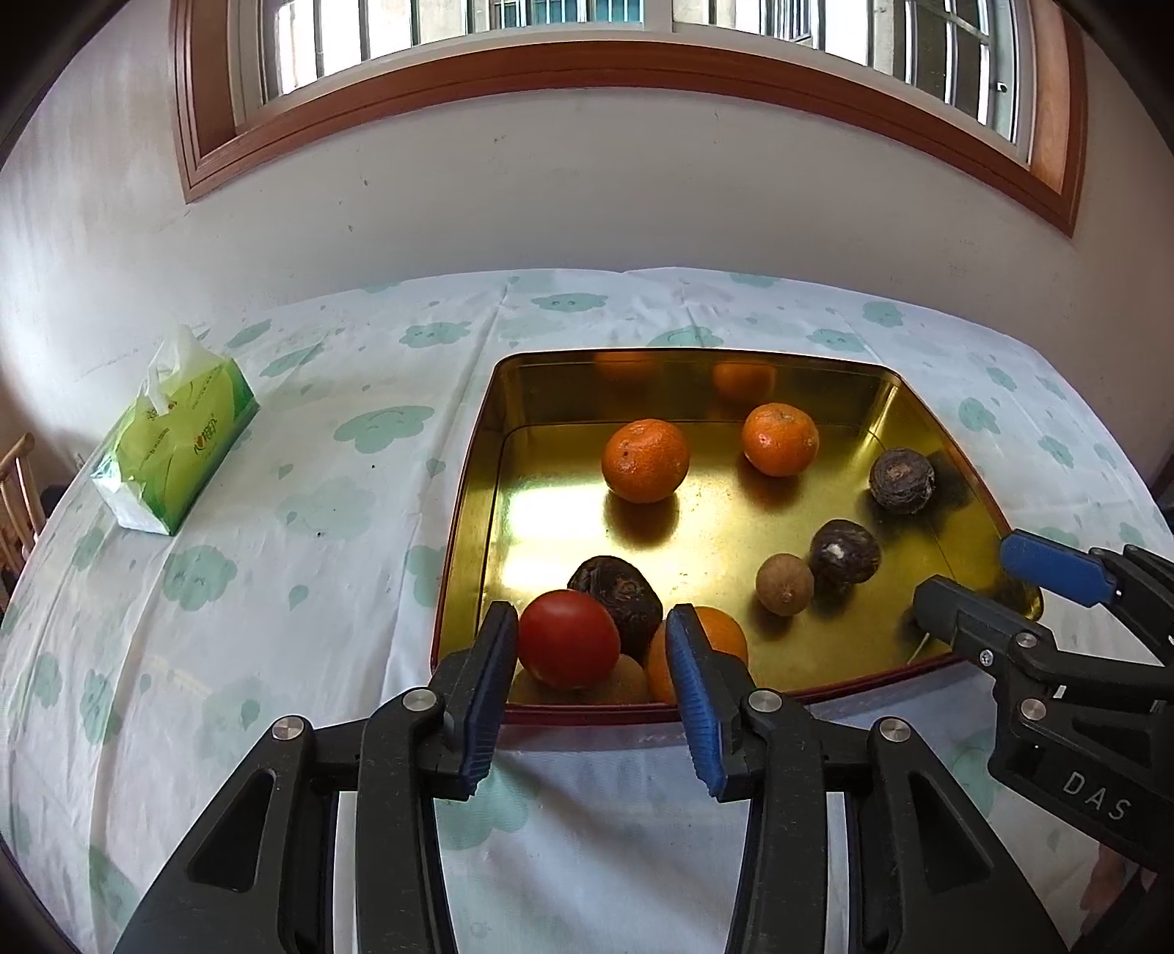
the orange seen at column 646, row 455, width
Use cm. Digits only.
4.2
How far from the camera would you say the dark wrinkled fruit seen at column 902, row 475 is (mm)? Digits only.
197
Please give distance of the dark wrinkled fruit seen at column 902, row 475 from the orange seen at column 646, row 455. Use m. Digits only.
0.141
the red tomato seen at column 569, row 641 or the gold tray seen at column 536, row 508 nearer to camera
red tomato
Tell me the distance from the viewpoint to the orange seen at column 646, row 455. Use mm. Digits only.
200
